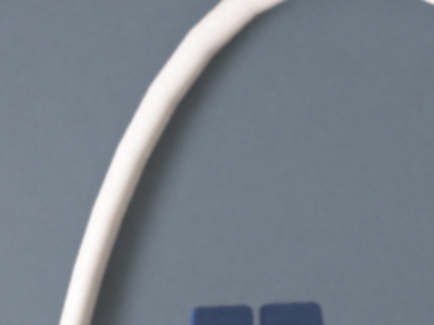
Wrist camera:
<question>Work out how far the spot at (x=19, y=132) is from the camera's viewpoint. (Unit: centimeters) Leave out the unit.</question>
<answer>14.9</answer>
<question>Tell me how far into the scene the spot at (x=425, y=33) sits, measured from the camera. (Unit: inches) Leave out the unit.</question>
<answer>5.6</answer>
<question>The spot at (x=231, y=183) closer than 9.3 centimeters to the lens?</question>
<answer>No.</answer>
